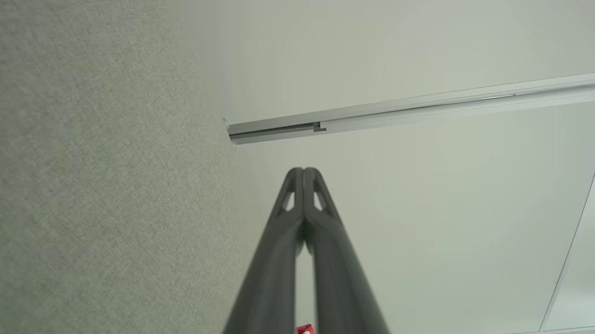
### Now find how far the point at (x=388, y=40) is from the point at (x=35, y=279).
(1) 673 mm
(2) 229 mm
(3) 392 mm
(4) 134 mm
1

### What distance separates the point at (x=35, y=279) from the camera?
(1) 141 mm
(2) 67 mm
1

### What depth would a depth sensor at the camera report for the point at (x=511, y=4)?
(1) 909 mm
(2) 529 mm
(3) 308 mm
2

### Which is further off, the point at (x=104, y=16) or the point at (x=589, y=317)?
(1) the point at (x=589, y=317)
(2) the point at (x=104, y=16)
1

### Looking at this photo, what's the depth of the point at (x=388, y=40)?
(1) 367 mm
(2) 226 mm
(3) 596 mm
3

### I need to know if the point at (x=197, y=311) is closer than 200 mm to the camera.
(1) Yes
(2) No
2

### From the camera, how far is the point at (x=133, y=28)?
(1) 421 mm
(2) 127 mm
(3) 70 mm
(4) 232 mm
4

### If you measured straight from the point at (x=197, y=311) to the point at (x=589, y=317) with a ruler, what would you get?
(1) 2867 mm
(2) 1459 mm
2

